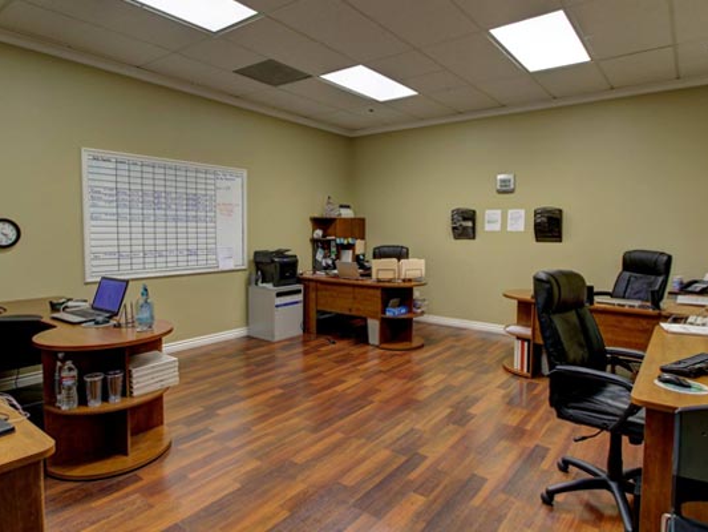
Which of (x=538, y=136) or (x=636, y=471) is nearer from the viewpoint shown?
(x=636, y=471)

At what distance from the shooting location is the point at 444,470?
2.63m

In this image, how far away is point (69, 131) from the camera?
4.05 metres

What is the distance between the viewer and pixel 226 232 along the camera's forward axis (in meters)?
5.44

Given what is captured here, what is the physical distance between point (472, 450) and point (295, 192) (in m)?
4.36

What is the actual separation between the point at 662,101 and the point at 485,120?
1.91 meters

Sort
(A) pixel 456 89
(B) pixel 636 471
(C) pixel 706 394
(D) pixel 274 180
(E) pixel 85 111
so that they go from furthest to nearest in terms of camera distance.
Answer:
(D) pixel 274 180
(A) pixel 456 89
(E) pixel 85 111
(B) pixel 636 471
(C) pixel 706 394

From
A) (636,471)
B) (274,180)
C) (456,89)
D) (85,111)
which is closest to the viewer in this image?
(636,471)

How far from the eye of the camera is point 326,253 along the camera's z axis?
6681 mm

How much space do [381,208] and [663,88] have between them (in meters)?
3.72

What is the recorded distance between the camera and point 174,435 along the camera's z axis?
9.90ft

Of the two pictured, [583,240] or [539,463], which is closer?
[539,463]

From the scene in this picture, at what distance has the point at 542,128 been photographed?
5.53 m

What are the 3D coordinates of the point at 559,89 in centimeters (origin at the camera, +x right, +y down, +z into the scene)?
(223, -191, 496)

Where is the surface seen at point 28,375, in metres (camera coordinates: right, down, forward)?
(-2.84, 0.96, 3.96)

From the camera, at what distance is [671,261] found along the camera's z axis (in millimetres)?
4578

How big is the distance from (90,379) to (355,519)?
1641 mm

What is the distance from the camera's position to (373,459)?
2747 millimetres

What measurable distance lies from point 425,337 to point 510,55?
3.31m

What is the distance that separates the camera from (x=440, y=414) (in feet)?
11.2

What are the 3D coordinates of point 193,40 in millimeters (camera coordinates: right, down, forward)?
(-1316, -1843, 3731)

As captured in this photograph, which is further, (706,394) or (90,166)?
(90,166)

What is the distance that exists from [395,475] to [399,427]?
2.01 ft
